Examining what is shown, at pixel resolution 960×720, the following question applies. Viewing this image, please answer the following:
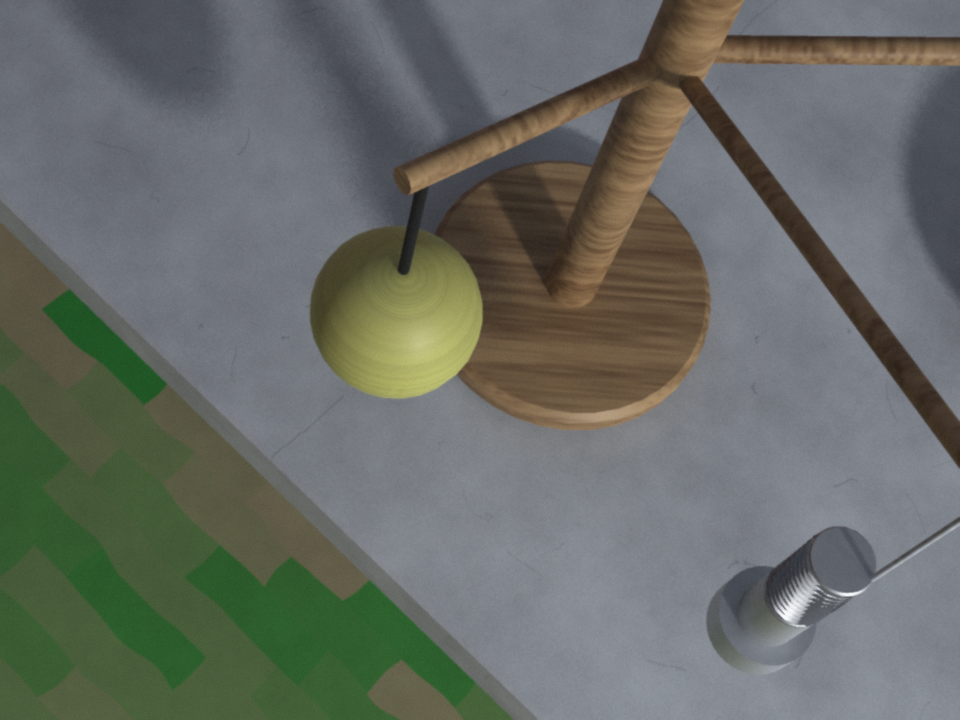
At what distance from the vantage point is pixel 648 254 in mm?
603

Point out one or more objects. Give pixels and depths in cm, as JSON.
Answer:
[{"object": "bolt", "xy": [788, 600], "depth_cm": 41.9}]

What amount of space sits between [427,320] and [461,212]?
143 millimetres

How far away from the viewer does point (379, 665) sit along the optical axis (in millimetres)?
1362

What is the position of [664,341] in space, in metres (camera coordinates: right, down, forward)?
(0.073, -0.007, 0.589)

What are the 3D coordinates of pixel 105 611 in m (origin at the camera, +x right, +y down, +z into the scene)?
(-0.338, 0.227, 1.345)

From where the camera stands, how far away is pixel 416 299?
18.20 inches

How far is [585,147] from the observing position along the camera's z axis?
63.6 centimetres

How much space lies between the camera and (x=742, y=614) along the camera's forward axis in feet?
1.478

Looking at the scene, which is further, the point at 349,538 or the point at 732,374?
the point at 732,374

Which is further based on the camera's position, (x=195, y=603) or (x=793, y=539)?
(x=195, y=603)

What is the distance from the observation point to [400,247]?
1.539 feet

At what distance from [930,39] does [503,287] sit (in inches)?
8.01

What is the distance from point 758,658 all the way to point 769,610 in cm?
2.7

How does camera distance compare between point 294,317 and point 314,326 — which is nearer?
point 314,326

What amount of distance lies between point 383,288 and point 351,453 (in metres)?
0.121

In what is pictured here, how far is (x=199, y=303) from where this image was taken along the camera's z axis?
0.581 metres

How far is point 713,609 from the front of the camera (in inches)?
18.15
